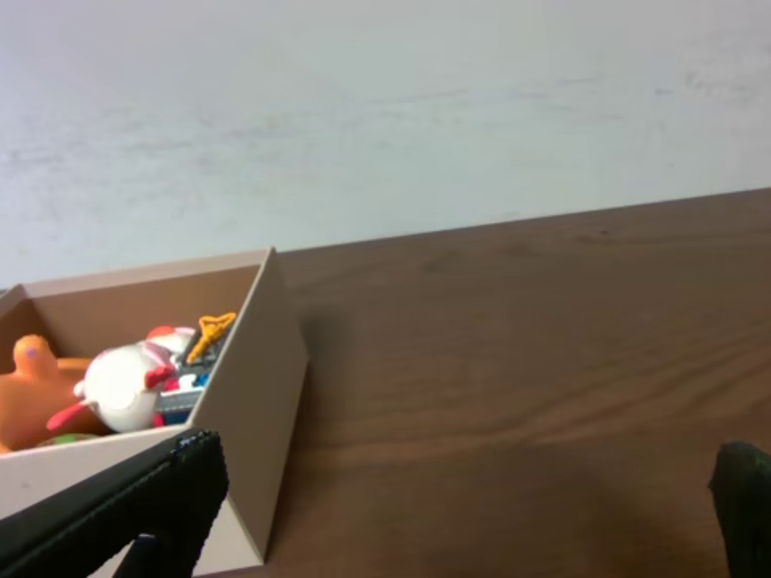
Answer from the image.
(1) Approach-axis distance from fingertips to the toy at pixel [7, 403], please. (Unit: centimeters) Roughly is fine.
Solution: 15 centimeters.
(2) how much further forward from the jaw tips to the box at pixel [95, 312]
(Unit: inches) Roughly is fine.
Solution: 10 inches.
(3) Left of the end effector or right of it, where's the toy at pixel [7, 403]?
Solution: Left.
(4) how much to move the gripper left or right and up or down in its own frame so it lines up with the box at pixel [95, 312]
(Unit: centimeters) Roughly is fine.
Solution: Left: 27 centimeters, down: 10 centimeters.
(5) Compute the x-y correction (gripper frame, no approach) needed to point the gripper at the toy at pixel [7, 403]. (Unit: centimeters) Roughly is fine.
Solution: Left: 25 centimeters, down: 10 centimeters.
